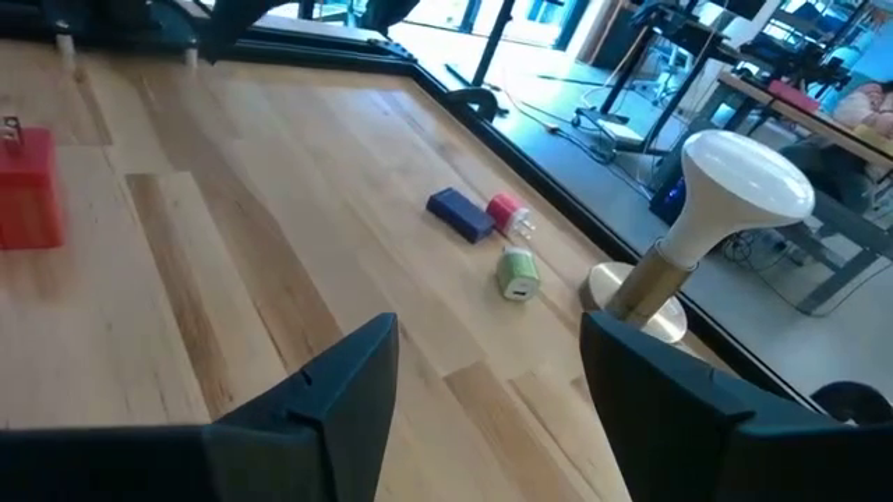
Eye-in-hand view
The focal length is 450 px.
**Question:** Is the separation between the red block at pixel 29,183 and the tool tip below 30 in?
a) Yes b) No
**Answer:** a) Yes

